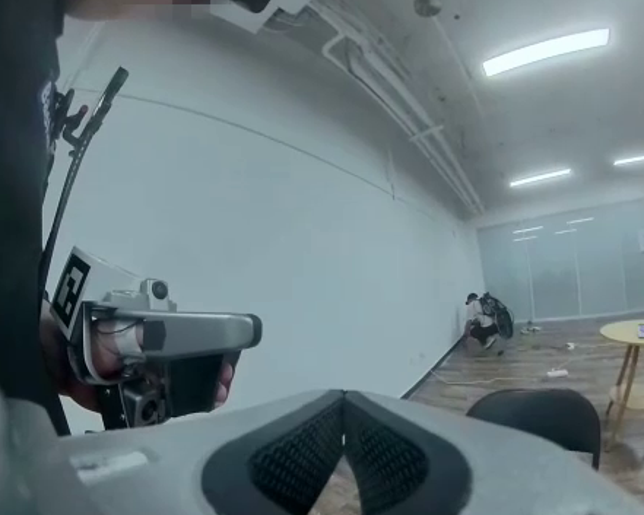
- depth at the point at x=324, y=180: 1.55 meters
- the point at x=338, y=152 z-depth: 1.70 meters
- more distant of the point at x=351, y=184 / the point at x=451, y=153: the point at x=451, y=153
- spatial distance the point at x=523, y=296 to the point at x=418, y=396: 3.96 meters
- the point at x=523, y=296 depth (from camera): 3.62 meters
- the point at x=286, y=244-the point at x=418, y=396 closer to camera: the point at x=286, y=244
